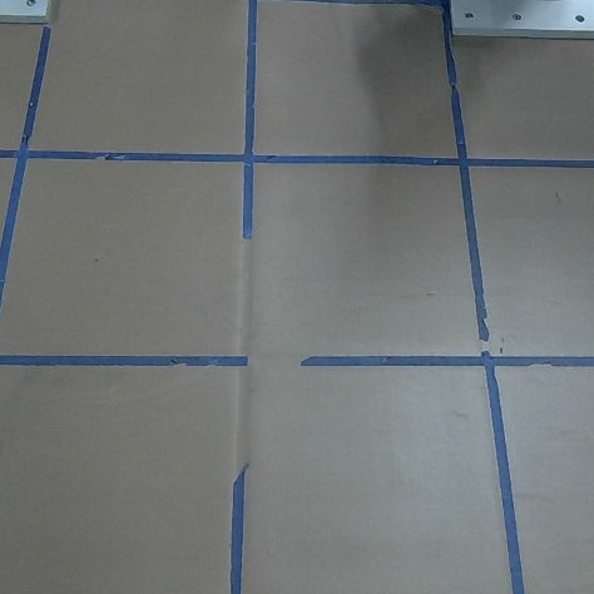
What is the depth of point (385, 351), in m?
0.86
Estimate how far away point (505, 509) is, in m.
0.80
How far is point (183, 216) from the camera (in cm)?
93.7
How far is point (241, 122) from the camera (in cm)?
99.3
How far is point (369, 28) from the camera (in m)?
1.08
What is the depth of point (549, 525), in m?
0.79
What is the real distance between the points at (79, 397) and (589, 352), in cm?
50.1
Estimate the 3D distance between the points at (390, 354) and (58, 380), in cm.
32.2
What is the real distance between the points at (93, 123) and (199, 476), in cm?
42.0
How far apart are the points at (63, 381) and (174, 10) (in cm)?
48.5
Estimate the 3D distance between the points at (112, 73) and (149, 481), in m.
0.48
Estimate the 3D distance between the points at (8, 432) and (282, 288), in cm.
29.4
